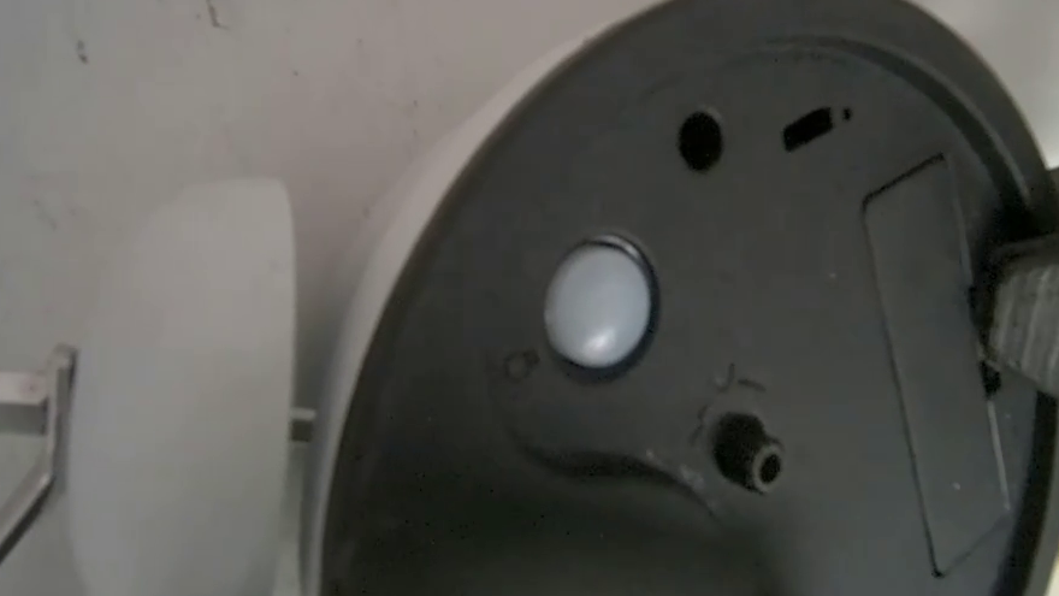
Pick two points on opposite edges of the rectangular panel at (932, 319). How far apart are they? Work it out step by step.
True size ≈ 5.7 cm
Edge pixels: (905, 176), (976, 547)
Size in pixels = sqrt((976 - 905)^2 + (547 - 176)^2) = 378 px
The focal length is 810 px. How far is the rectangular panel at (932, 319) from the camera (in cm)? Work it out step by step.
Depth = focal length * true size / size in pixels = 810 * 5.7 / 378 = 12.2 cm
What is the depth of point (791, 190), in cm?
10.5
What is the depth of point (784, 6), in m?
0.100
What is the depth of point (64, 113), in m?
0.106
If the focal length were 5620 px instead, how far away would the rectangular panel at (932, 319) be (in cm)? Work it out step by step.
Depth = focal length * true size / size in pixels = 5620 * 5.7 / 378 = 84.7 cm
